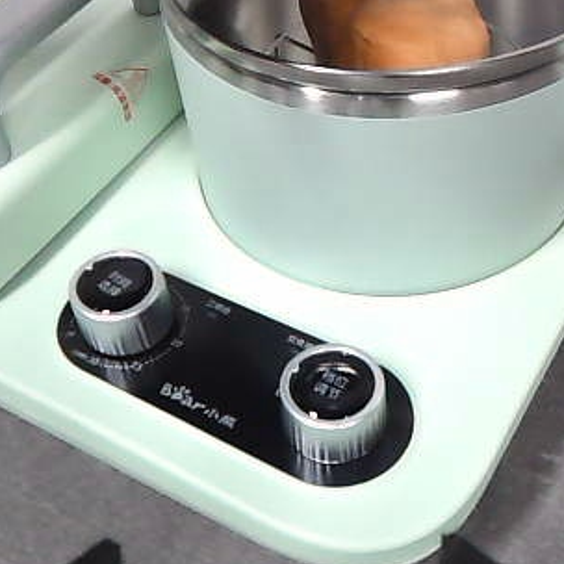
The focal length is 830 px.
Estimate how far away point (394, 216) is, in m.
0.271
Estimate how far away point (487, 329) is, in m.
0.291
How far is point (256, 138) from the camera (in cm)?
26.6
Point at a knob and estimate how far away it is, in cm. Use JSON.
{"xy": [331, 386], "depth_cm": 25.9}
